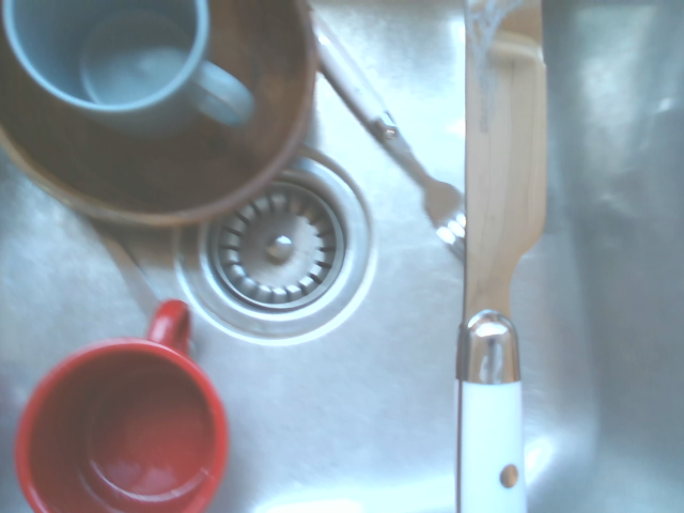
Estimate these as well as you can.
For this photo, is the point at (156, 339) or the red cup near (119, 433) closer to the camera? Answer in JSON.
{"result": "point at (156, 339)"}
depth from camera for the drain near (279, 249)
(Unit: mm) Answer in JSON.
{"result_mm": 404}
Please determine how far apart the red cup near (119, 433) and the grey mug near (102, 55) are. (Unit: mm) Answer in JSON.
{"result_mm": 211}
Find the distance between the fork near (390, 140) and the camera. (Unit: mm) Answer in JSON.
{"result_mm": 393}
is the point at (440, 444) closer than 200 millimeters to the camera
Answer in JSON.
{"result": false}
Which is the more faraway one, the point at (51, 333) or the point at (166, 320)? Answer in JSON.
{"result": "point at (51, 333)"}
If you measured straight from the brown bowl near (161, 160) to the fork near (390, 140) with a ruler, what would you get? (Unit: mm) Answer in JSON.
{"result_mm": 135}
